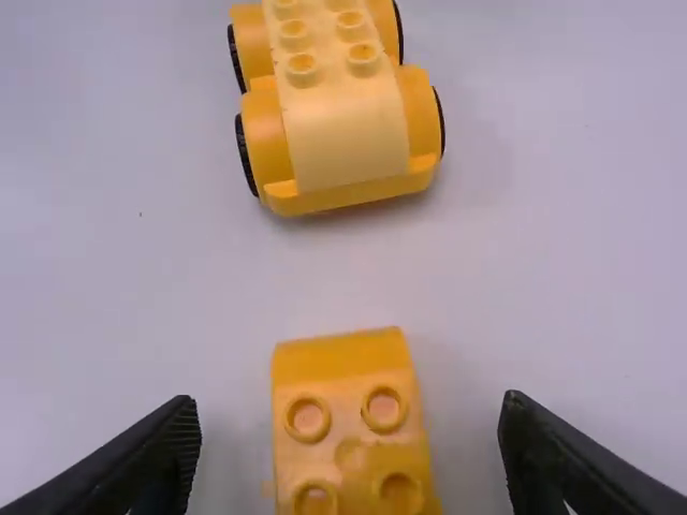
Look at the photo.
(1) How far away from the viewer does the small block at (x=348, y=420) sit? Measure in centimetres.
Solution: 8.3
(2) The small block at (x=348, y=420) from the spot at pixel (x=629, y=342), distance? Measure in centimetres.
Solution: 8.3
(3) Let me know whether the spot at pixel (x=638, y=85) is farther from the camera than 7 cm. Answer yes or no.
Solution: yes
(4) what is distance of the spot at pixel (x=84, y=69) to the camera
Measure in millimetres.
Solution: 184
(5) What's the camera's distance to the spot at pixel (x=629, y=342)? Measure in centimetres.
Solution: 11.3
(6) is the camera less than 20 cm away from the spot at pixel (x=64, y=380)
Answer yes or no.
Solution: yes
